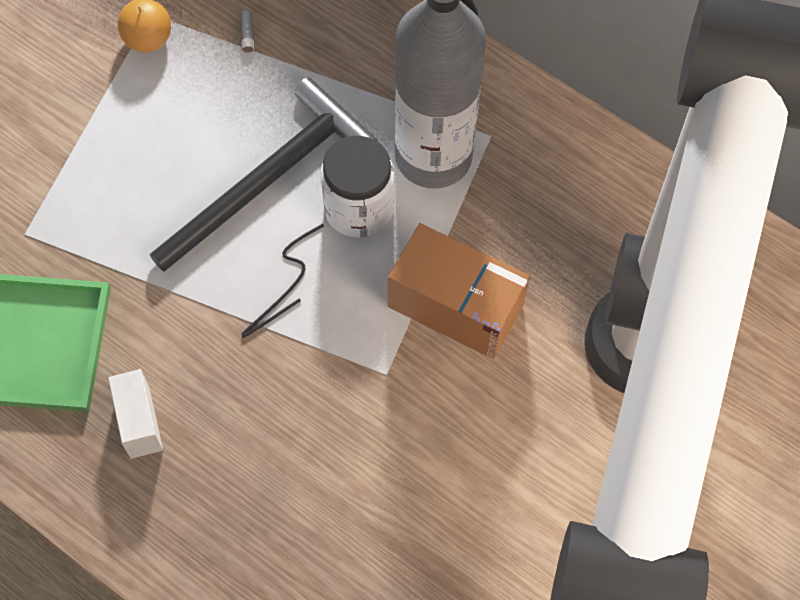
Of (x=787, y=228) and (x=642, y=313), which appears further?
(x=787, y=228)

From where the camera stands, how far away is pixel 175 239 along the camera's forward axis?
1.498 m

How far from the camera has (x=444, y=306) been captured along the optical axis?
1.415 metres

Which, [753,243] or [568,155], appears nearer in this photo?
[753,243]

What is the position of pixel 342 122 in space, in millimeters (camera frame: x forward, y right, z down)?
(1556, -64, -199)

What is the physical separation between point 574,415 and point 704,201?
0.482 m

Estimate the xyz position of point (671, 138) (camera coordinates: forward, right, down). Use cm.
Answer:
(193.0, 37.7, -22.4)

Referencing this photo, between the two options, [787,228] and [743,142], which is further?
[787,228]

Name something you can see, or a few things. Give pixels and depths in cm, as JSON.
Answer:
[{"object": "box", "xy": [456, 290], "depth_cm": 141.8}]

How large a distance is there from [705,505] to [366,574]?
35.2 cm

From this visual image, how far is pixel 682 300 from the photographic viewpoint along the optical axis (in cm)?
99.7

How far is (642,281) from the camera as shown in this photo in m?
1.302

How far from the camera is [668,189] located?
3.918ft

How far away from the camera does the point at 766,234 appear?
153.6 cm

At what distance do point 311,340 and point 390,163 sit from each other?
0.206m

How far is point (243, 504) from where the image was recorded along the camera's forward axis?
1412 mm

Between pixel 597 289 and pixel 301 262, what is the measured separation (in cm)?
32.3

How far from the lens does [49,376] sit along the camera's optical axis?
1461 mm
